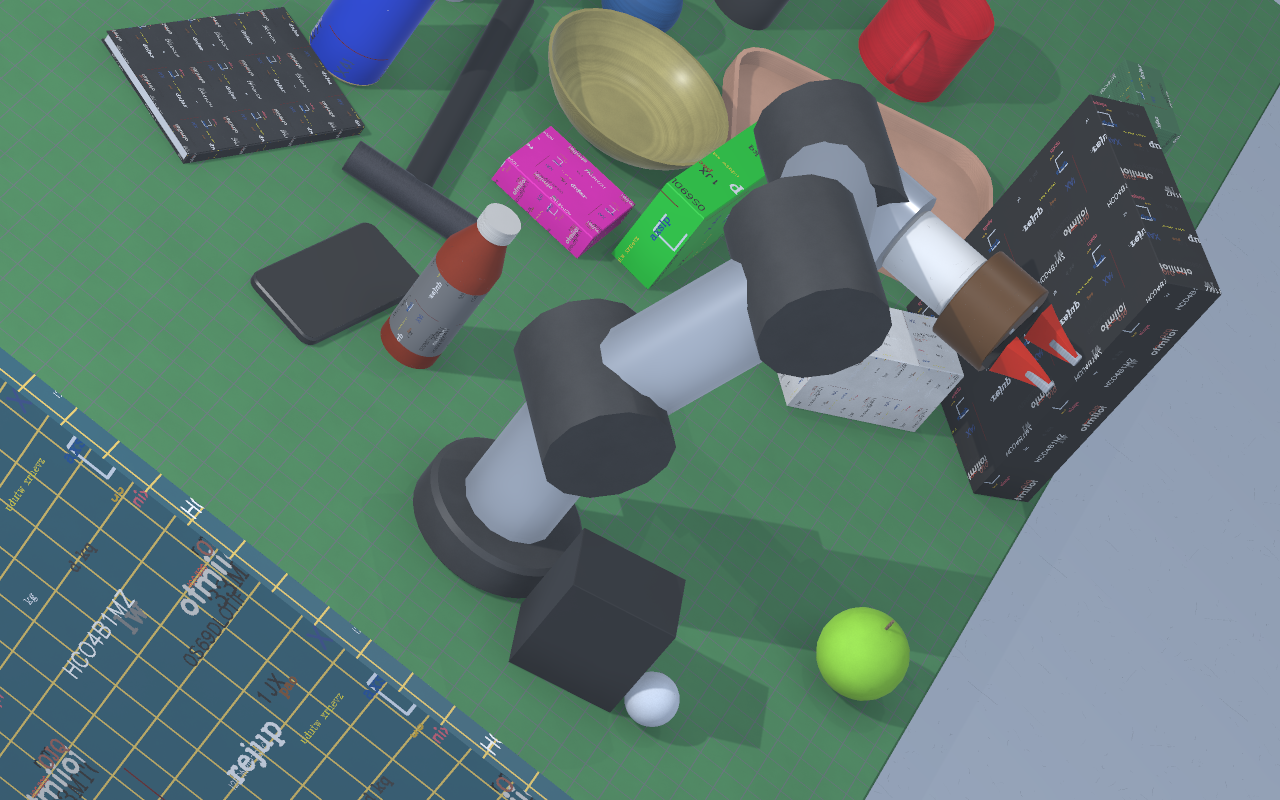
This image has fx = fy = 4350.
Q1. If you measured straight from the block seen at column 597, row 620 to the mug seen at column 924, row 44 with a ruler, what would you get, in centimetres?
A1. 88 cm

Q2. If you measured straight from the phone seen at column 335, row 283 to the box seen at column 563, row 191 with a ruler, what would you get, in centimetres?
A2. 26 cm

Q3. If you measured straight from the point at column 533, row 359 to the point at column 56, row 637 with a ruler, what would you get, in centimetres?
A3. 59 cm

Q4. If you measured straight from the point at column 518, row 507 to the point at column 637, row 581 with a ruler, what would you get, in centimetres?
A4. 10 cm

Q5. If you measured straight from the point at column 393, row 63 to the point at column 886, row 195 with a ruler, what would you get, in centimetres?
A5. 50 cm

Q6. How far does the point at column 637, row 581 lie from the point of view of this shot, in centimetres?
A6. 309 cm

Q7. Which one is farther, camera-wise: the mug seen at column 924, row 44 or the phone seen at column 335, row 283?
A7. the mug

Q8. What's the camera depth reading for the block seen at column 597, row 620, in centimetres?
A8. 307 cm

